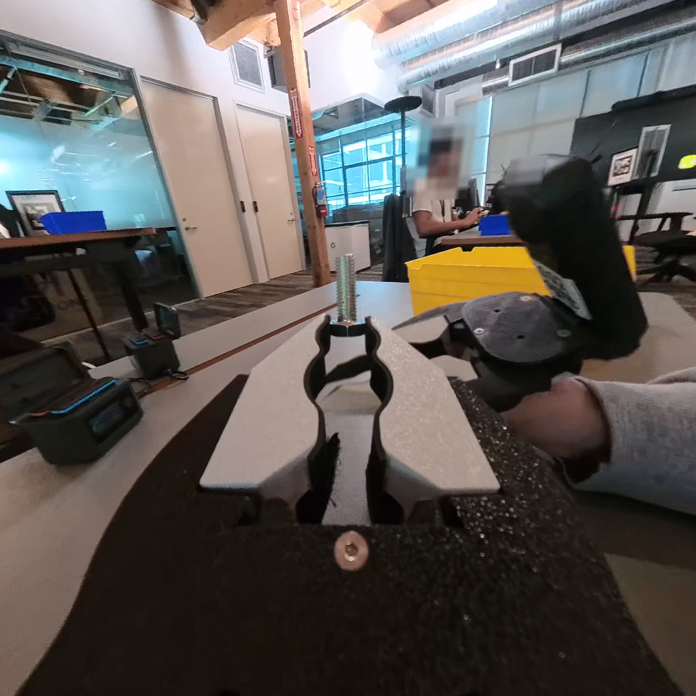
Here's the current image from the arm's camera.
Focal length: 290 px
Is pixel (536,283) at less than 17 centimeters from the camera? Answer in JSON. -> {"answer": false}
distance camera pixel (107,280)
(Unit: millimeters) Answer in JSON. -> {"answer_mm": 3179}
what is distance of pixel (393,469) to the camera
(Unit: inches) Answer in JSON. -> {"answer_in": 2.7}
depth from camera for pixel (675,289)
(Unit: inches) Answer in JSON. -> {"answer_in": 104.3}
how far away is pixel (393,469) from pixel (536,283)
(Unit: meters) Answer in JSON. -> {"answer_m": 0.400}
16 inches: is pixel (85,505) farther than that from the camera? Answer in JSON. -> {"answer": false}
